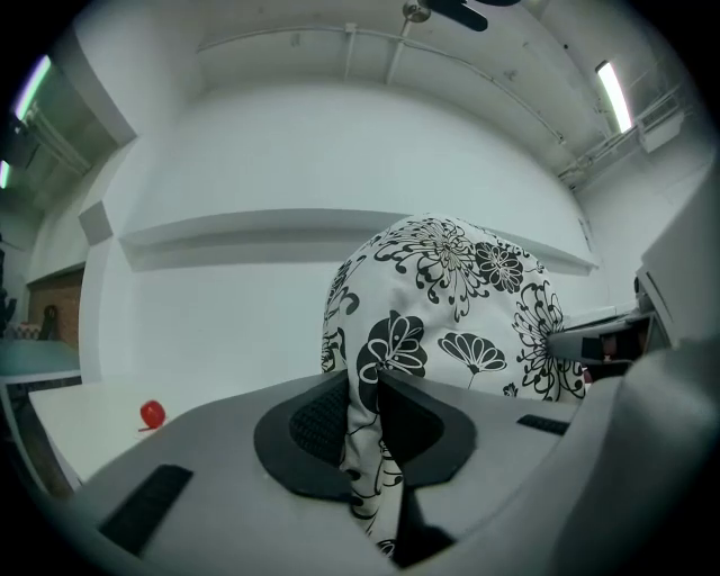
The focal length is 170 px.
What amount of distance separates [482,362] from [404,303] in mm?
96

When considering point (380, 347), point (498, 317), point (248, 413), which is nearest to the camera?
point (248, 413)

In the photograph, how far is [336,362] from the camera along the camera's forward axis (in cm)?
10.6

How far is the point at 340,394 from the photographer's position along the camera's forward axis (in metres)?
0.087

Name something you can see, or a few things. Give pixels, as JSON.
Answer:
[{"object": "ceiling strip light", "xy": [613, 96]}]

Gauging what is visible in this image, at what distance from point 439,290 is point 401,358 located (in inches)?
2.44

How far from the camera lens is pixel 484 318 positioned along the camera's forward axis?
5.59 inches

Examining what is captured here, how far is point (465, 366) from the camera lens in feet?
0.405

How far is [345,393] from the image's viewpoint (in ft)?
0.303

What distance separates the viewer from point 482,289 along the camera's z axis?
5.99 inches

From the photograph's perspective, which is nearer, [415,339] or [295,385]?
[295,385]

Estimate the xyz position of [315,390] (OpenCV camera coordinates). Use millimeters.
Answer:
(-22, 50, 74)

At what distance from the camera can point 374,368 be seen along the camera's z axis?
0.098 meters

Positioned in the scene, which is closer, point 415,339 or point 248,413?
point 248,413

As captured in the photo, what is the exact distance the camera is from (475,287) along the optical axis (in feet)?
0.497

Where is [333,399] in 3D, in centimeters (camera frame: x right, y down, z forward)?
(-1.5, 6.0, 8.1)

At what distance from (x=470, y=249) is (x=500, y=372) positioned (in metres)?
0.127

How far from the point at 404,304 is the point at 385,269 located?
0.029 metres
